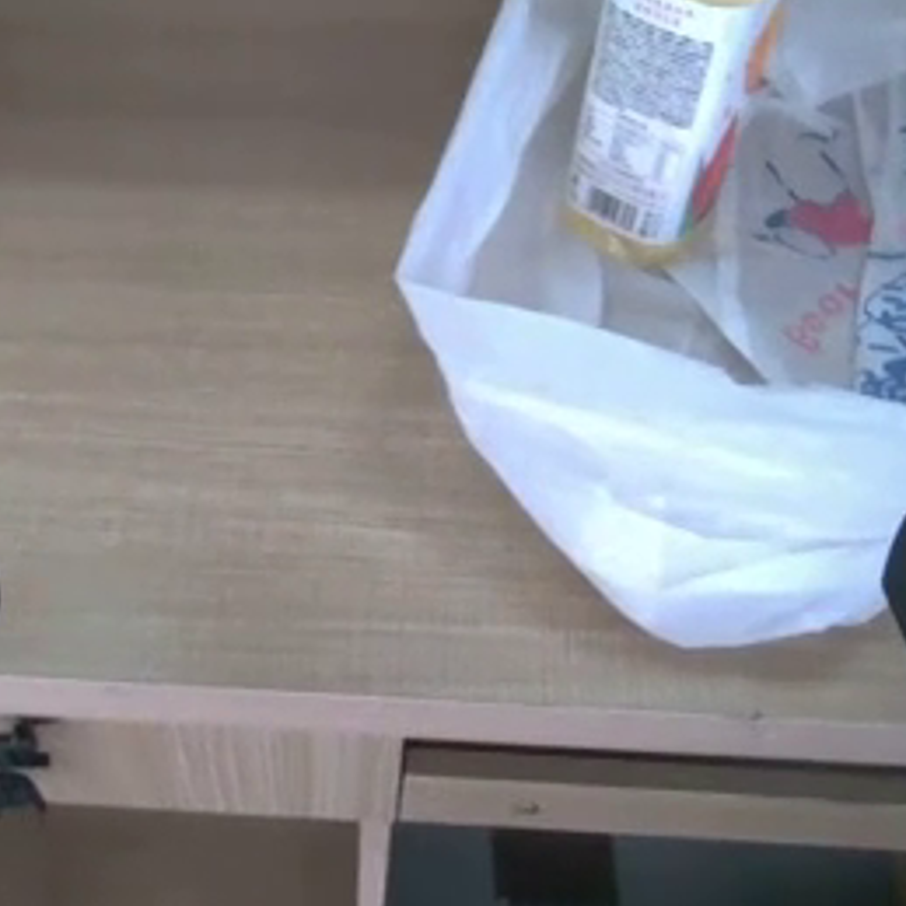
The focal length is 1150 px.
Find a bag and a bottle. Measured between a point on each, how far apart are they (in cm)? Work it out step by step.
Bag: pixel (753, 400), depth ≈ 35.4 cm
Bottle: pixel (666, 124), depth ≈ 45.0 cm
Gap in the image plane ≈ 12.7 cm
Depth gap = 45.0 − 35.4 = 9.6 cm
Distance = √(gap in the image plane² + depth gap²) = √(12.7² + 9.6²) = 15.9 cm
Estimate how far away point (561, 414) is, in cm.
37.3
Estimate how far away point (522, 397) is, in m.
0.378
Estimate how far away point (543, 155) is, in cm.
48.4
